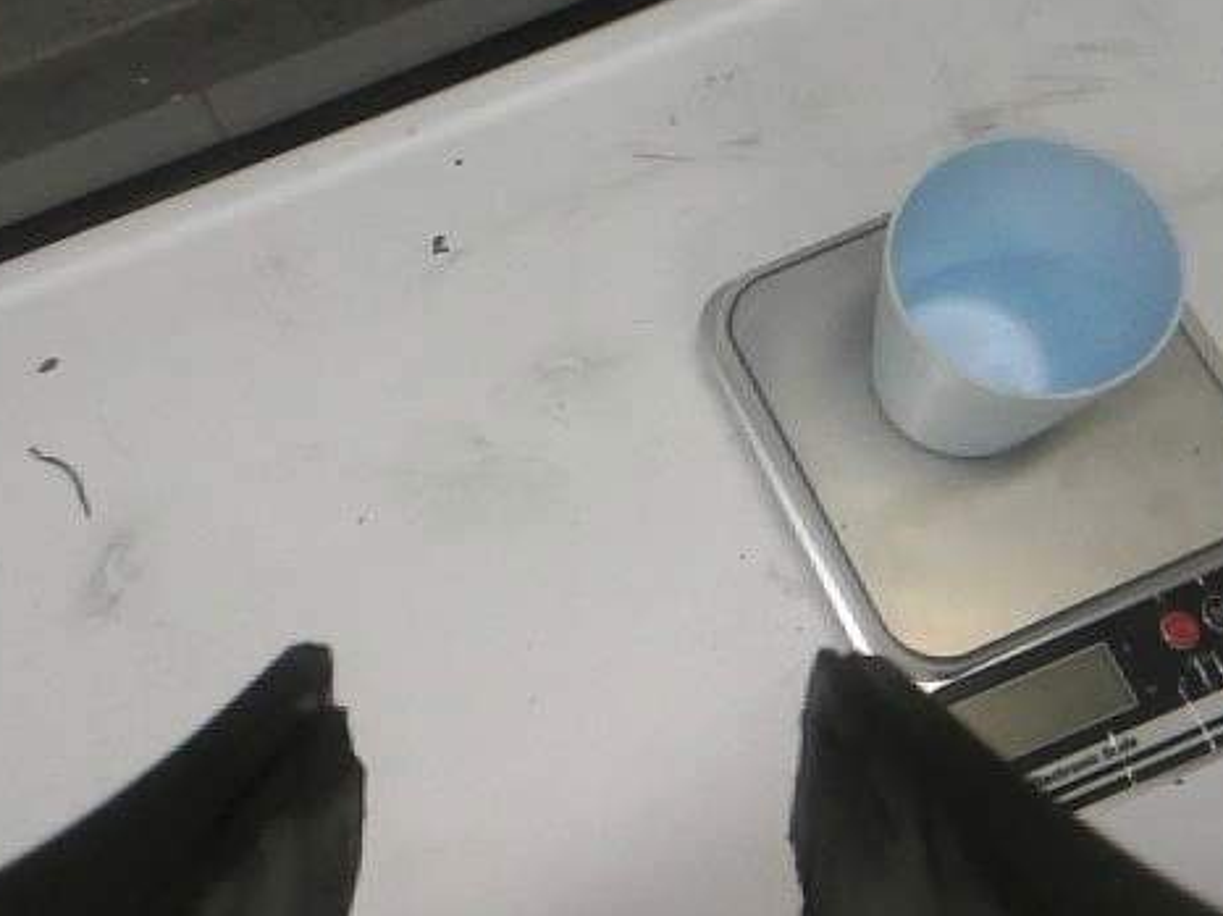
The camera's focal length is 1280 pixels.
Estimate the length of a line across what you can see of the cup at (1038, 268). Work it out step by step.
Actual span ≈ 8.6 cm
Edge pixels: (872, 366), (1153, 202)
Span in pixels = √((1153 - 872)² + (366 - 202)²) = 325 px
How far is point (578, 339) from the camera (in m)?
0.462
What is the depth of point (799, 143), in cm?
48.6
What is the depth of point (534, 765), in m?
0.412
